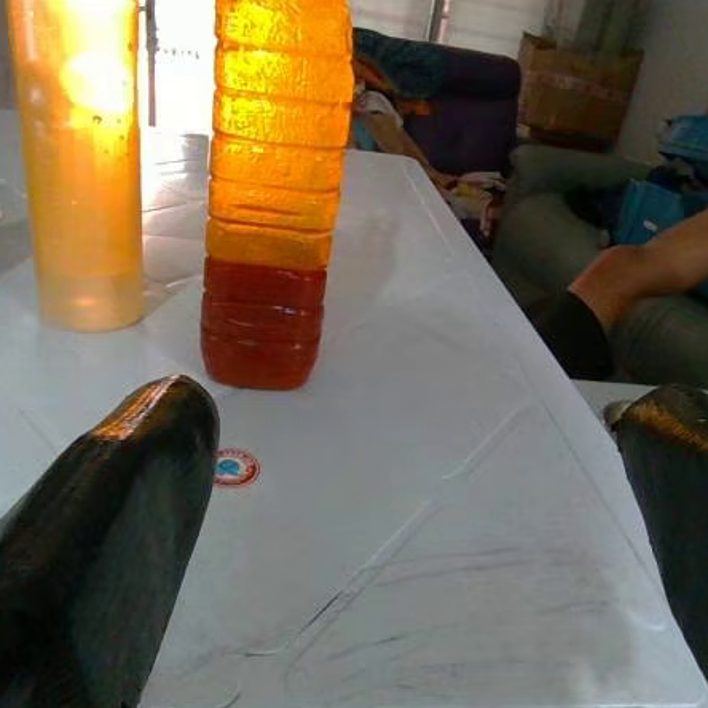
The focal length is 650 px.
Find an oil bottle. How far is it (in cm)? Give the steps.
Pixel: (273, 193)
Opposite edges: (210, 190), (340, 196)
Apparent size = √((340 - 210)² + (196 - 190)²) = 130 px
True size ≈ 5.2 cm
Depth = focal length × true size / apparent size = 650 × 5.2 / 130 = 26.0 cm
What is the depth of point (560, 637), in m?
0.19
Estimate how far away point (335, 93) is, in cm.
24.1
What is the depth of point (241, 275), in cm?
26.9
